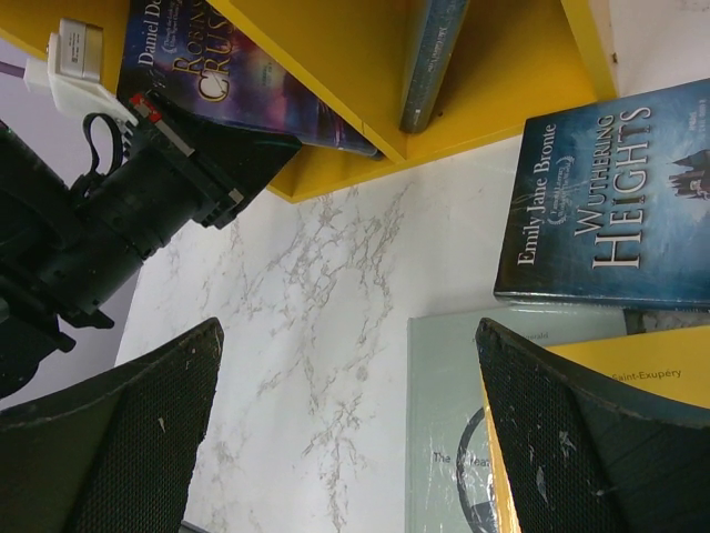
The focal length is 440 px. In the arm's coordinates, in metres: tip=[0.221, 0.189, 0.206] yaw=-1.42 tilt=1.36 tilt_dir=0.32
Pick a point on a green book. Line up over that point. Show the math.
Green book: at (449, 476)
Where the gripper would land: (537, 393)
Gap right in the picture ≈ -0.060 m
Gap up in the picture ≈ -0.050 m
Picture right, in the arm's axes = (cos(yaw), sin(yaw)) = (cos(-1.42), sin(-1.42)) = (0.150, -0.989)
Picture up, in the arm's axes = (-sin(yaw), cos(yaw)) = (0.989, 0.150)
Move = gap right × picture right + gap up × picture up = -0.060 × (0.150, -0.989) + (-0.050) × (0.989, 0.150) = (-0.058, 0.052) m
Goal = tip + move = (0.221, 0.189) + (-0.058, 0.052) = (0.163, 0.241) m
Length of the move = √((-0.058)² + 0.052²) = 0.078 m
Lined up already (within 0.02 m)? 0.078 ≥ 0.02, so no
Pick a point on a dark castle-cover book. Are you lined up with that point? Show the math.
Dark castle-cover book: at (607, 228)
Where the gripper would land: (537, 393)
Gap right in the picture ≈ 0.069 m
Gap up in the picture ≈ 0.085 m
Picture right, in the arm's axes = (cos(yaw), sin(yaw)) = (cos(-1.42), sin(-1.42)) = (0.150, -0.989)
Picture up, in the arm's axes = (-sin(yaw), cos(yaw)) = (0.989, 0.150)
Move = gap right × picture right + gap up × picture up = 0.069 × (0.150, -0.989) + 0.085 × (0.989, 0.150) = (0.094, -0.055) m
Goal = tip + move = (0.221, 0.189) + (0.094, -0.055) = (0.315, 0.134) m
Length of the move = √(0.094² + (-0.055)²) = 0.109 m
Lined up (within 0.02 m)? 0.109 ≥ 0.02, so no
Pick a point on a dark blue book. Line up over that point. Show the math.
Dark blue book: at (435, 21)
Where the gripper would land: (537, 393)
Gap right in the picture ≈ 0.014 m (measured parallel to the ground, though from here the point appears left of the landing spot)
Gap up in the picture ≈ 0.228 m
Picture right, in the arm's axes = (cos(yaw), sin(yaw)) = (cos(-1.42), sin(-1.42)) = (0.150, -0.989)
Picture up, in the arm's axes = (-sin(yaw), cos(yaw)) = (0.989, 0.150)
Move = gap right × picture right + gap up × picture up = 0.014 × (0.150, -0.989) + 0.228 × (0.989, 0.150) = (0.228, 0.020) m
Goal = tip + move = (0.221, 0.189) + (0.228, 0.020) = (0.449, 0.209) m
Length of the move = √(0.228² + 0.020²) = 0.229 m
Lined up already (within 0.02 m)? 0.229 ≥ 0.02, so no
